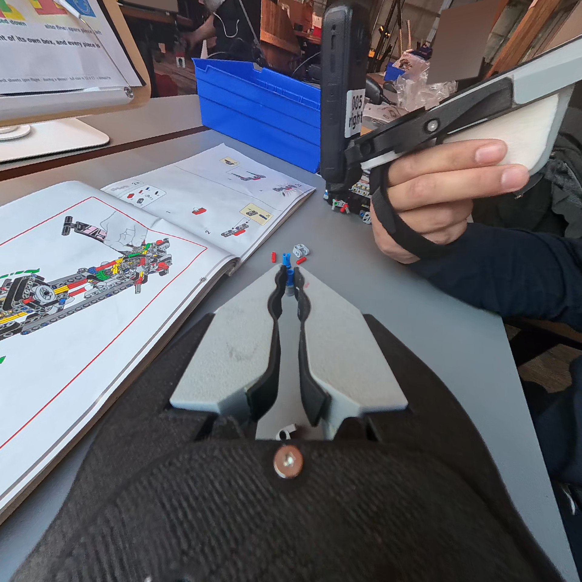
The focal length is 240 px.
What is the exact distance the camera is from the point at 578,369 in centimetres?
25.8

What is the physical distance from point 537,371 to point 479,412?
1555 millimetres

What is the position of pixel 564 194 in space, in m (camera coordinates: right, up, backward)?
(0.957, 0.339, -0.855)

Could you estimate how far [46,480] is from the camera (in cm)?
12.6

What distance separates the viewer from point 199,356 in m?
0.078

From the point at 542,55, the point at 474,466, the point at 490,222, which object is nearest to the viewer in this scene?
the point at 474,466

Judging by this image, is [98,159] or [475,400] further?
[98,159]

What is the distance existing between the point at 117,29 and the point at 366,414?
521mm

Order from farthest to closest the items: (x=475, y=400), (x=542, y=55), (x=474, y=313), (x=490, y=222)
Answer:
(x=490, y=222) → (x=474, y=313) → (x=475, y=400) → (x=542, y=55)

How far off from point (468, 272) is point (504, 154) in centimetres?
17.3

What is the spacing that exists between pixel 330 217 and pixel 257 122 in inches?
9.81

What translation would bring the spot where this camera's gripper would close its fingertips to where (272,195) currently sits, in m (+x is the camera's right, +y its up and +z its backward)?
(-0.028, 0.126, -0.209)

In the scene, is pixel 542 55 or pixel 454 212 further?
pixel 454 212

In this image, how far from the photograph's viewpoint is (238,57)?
1645 mm

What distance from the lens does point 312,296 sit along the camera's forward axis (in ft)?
0.343

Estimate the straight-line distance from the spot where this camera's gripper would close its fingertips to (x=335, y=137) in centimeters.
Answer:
12.8

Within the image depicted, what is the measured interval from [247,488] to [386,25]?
6109mm

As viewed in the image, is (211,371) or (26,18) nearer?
(211,371)

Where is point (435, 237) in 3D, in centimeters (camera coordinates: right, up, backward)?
(12.7, 4.7, -21.4)

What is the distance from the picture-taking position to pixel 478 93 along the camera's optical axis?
13.2cm

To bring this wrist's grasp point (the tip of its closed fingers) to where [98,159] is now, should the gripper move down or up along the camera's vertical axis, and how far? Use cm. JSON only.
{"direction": "up", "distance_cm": 16.3}

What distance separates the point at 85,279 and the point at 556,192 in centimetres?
133.3

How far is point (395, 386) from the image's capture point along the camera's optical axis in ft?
0.226

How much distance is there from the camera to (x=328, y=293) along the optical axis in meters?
0.107

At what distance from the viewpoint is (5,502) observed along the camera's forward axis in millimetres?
106

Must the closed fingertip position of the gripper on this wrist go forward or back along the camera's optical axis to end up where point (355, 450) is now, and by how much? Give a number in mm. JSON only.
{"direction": "back", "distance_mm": 101}

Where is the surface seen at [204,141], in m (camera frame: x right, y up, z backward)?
(-0.163, 0.280, -0.458)
